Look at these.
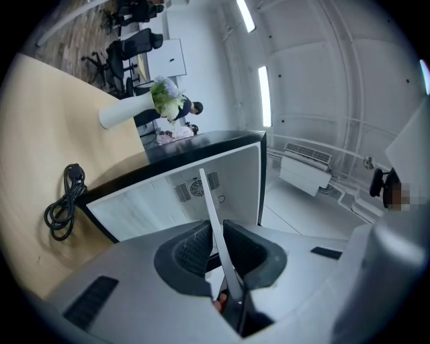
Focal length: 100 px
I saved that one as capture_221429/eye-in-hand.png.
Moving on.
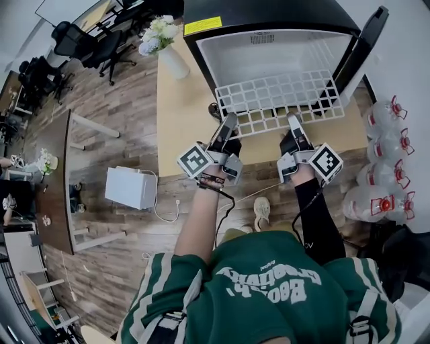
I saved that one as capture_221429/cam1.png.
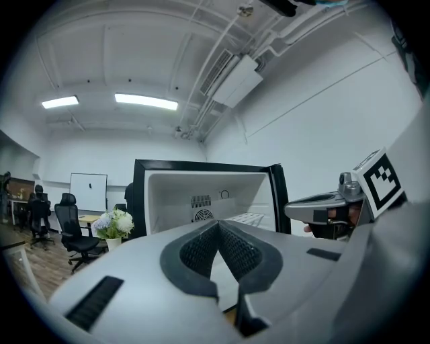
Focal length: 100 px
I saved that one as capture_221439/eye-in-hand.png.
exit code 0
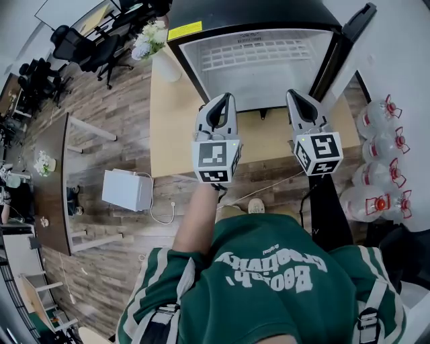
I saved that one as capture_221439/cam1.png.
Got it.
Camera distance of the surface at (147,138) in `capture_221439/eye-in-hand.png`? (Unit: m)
2.558
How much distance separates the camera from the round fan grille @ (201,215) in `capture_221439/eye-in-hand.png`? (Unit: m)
0.392
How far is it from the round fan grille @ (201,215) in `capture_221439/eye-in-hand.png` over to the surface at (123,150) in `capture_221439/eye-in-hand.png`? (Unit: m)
3.087
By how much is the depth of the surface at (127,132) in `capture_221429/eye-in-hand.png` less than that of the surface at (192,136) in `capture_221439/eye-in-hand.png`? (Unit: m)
2.789
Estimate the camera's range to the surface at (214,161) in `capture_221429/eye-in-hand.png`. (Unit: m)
0.434
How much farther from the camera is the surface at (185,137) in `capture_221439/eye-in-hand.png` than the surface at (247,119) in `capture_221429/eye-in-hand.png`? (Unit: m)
0.461
